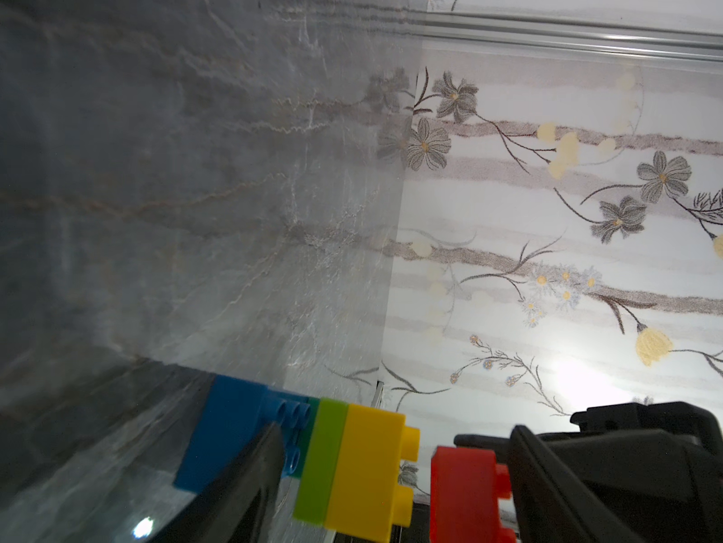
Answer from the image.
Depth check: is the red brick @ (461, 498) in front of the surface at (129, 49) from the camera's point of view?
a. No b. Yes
a.

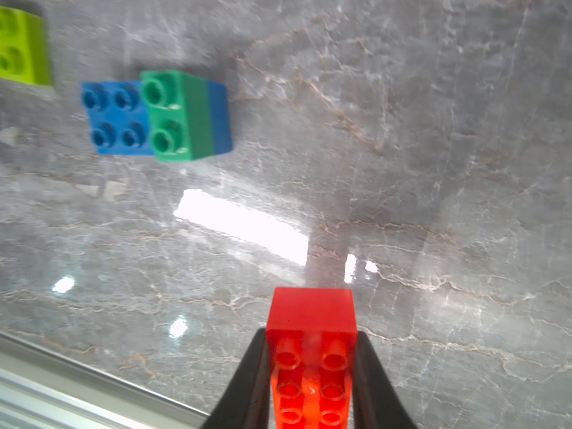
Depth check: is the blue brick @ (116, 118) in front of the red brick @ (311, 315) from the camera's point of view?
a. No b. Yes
a.

